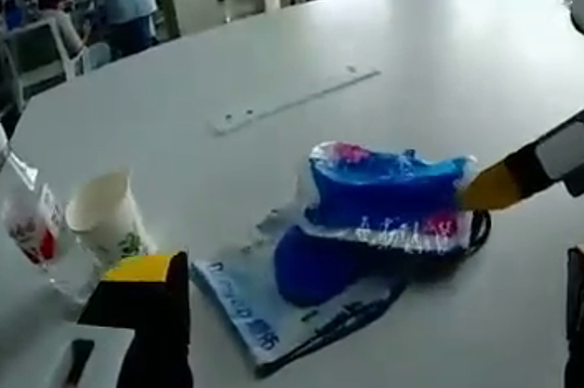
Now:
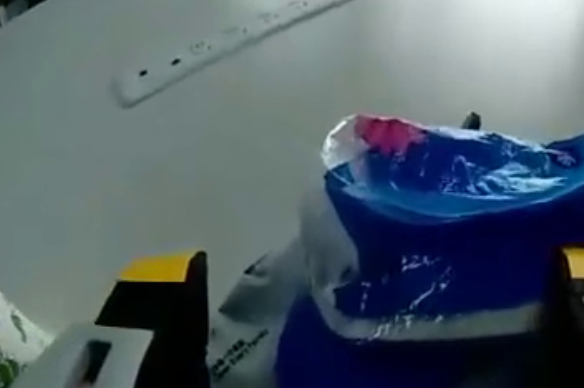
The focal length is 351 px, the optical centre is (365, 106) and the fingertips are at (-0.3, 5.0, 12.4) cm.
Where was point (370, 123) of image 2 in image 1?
[344, 146]
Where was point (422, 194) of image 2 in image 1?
[354, 174]
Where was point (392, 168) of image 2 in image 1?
[350, 167]
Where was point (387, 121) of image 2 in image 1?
[353, 146]
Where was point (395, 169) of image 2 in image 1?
[351, 167]
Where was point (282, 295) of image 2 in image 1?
[285, 224]
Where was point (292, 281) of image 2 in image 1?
[293, 217]
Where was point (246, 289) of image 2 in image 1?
[270, 219]
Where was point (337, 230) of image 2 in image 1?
[312, 184]
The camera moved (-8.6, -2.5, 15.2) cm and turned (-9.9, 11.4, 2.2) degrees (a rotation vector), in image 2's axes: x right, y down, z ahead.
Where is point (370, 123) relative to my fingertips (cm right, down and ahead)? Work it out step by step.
Match in image 1: (344, 146)
Lens distortion: small
Without the rotation = (344, 146) rotated by (9.9, -11.4, -2.2) degrees = (273, 87)
Parallax in x = 273 - 370 = -97 px
Pixels from centre = 273 - 365 = -92 px
Depth = (focal length * move right - pixels from centre * move ahead) / parallax = (351 * (-8.6) - (-92) * 15.2) / (-97) = (-3018.6 - (-1398.4)) / (-97) = -1620.2 / (-97) = 16.7 cm
Right of the camera = (x - centre x) * depth / focal length = (370 - 365) * 16.7 / 351 = 0.2 cm
Down from the camera = (y - centre y) * depth / focal length = (123 - 106) * 16.7 / 351 = 0.8 cm
From the fingertips = (right, down, depth) - fingertips = (0.2, 0.8, 16.7) - (-0.3, 5.0, 12.4) = (0.5, -4.2, 4.3) cm
If I closed now, would that point be between the fingertips? no
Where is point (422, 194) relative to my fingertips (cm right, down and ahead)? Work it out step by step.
Match in image 1: (354, 174)
Lens distortion: small
Without the rotation = (354, 174) rotated by (9.9, -11.4, -2.2) degrees = (285, 115)
Parallax in x = 285 - 422 = -137 px
Pixels from centre = 285 - 365 = -80 px
Depth = (focal length * move right - pixels from centre * move ahead) / parallax = (351 * (-8.6) - (-80) * 15.2) / (-137) = (-3018.6 - (-1216)) / (-137) = -1802.6 / (-137) = 13.2 cm
Right of the camera = (x - centre x) * depth / focal length = (422 - 365) * 13.2 / 351 = 2.1 cm
Down from the camera = (y - centre y) * depth / focal length = (194 - 106) * 13.2 / 351 = 3.3 cm
From the fingertips = (right, down, depth) - fingertips = (2.1, 3.3, 13.2) - (-0.3, 5.0, 12.4) = (2.4, -1.7, 0.8) cm
If I closed now, would that point be between the fingertips? maybe
